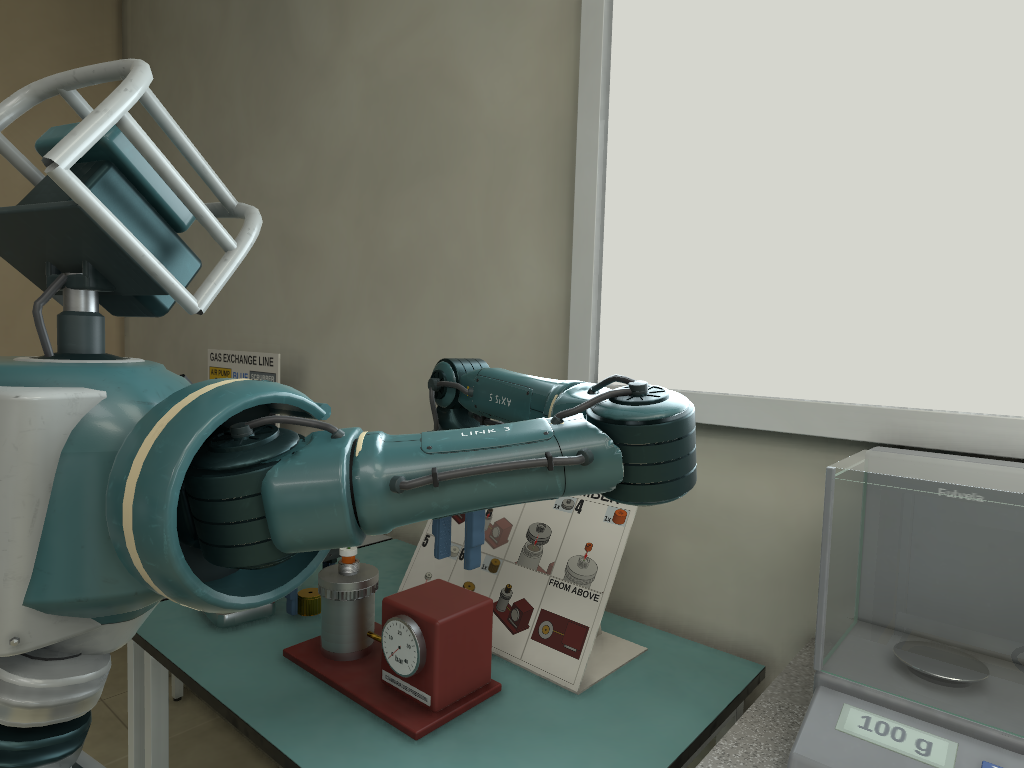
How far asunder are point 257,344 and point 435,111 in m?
0.976

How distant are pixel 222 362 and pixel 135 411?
155.1cm

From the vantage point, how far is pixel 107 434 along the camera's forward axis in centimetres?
50.1

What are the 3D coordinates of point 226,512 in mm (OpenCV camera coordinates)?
(-204, 92, 461)

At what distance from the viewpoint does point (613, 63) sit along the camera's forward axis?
1169 mm

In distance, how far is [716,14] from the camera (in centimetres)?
104.4

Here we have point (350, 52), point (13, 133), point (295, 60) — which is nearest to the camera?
point (350, 52)

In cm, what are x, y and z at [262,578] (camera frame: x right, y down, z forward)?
(-20.7, 16.1, 53.6)

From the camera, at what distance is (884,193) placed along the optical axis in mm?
897

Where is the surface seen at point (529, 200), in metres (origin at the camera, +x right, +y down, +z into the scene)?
(0.036, -0.373, 1.312)

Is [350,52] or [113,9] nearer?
[350,52]

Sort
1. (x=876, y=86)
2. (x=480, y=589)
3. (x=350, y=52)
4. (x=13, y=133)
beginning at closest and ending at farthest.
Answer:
1. (x=876, y=86)
2. (x=480, y=589)
3. (x=350, y=52)
4. (x=13, y=133)

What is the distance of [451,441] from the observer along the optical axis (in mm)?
495

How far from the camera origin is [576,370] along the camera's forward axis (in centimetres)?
120.7

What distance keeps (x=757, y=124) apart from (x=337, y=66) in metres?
1.193

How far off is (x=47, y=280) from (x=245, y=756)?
1982mm

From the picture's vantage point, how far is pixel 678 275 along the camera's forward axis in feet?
3.608

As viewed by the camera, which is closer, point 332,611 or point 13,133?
point 332,611

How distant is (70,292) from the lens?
587 millimetres

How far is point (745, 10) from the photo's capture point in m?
1.013

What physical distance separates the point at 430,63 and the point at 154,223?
3.474 ft

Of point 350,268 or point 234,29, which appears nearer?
point 350,268

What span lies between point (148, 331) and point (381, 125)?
156.5 cm
